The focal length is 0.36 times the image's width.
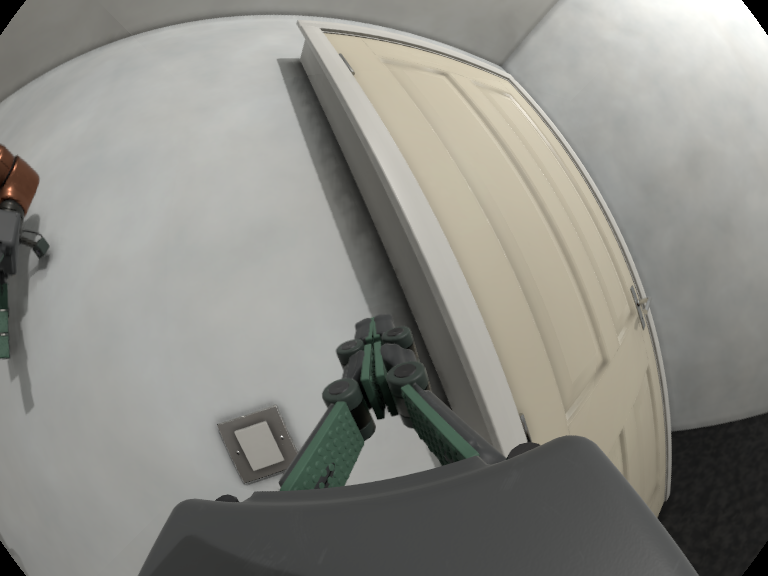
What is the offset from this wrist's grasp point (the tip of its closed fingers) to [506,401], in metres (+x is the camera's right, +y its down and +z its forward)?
(0.155, 0.106, 0.134)

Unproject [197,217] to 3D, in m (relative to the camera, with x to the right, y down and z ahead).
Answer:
(-0.284, -0.107, 0.347)

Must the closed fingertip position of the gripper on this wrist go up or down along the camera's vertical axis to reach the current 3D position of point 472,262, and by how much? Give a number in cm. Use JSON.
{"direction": "up", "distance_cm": 7.0}

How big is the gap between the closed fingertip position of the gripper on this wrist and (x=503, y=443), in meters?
0.24

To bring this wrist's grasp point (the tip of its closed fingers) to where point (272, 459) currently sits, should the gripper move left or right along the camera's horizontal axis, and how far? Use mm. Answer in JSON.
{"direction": "left", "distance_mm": 134}

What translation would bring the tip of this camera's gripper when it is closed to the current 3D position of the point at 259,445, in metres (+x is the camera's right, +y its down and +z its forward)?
(-0.148, 0.157, 0.109)

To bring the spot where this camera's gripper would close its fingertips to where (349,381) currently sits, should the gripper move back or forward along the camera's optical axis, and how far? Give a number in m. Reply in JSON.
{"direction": "back", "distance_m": 0.057}

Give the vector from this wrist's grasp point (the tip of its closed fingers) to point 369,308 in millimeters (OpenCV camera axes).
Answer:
(-18, -4, 241)

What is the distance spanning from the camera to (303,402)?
1.079 feet

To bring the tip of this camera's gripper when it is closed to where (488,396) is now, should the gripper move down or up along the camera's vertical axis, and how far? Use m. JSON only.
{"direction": "down", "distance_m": 0.093}

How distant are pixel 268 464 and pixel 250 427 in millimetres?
53

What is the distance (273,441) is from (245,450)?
0.04m

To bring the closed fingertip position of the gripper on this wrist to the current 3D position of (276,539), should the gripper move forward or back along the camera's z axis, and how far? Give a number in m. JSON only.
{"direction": "back", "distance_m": 0.137}

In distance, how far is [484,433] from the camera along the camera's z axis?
0.34 meters

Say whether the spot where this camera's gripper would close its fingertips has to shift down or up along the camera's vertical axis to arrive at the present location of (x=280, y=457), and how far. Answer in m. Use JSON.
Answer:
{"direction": "down", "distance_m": 0.175}

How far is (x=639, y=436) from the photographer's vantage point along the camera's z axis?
470 millimetres

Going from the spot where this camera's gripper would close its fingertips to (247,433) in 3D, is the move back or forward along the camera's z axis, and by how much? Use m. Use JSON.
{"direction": "forward", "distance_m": 0.106}

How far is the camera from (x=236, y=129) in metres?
0.42

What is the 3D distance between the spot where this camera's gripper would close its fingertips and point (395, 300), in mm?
263

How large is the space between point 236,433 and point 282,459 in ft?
0.21
